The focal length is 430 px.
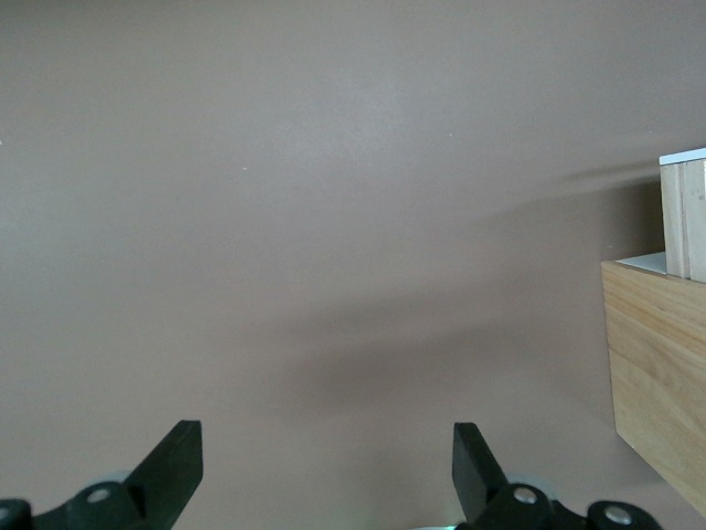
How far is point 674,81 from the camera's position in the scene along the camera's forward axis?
53.5 centimetres

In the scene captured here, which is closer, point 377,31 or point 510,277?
point 377,31

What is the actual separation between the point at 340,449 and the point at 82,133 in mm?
571

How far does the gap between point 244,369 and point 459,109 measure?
0.461m

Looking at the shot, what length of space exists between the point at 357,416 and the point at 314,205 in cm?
31.1

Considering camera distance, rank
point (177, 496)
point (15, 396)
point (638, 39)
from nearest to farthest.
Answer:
1. point (177, 496)
2. point (638, 39)
3. point (15, 396)

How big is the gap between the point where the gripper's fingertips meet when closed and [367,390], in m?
0.468

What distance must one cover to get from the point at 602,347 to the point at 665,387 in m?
0.125

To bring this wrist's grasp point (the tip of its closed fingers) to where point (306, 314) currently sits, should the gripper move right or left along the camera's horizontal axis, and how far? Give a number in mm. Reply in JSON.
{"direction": "left", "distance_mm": 60}

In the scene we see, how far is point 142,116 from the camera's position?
55.9 cm

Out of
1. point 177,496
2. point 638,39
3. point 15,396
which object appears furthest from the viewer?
point 15,396

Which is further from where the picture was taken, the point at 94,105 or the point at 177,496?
the point at 94,105

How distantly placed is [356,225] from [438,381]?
9.91 inches

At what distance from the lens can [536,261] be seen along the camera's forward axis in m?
0.582

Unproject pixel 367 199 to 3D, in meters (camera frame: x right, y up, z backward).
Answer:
(0.015, 0.094, -0.572)

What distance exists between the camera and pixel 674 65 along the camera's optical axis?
53.2 centimetres

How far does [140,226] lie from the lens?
1.922 ft

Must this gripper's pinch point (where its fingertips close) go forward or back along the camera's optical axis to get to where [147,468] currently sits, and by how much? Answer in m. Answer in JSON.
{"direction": "back", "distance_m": 0.046}

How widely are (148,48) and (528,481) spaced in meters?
0.810

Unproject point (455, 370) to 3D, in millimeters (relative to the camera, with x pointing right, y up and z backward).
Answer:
(141, -144, -611)

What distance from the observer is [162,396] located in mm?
629

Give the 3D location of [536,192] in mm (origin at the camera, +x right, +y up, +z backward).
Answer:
(239, 102, -565)

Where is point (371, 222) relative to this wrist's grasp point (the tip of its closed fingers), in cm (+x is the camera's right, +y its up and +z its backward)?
(3.0, 12.6, -41.3)

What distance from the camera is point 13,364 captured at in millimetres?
625

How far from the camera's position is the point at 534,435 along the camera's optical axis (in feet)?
2.050

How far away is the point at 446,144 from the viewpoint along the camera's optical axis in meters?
0.555

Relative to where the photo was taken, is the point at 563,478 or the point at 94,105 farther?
the point at 563,478
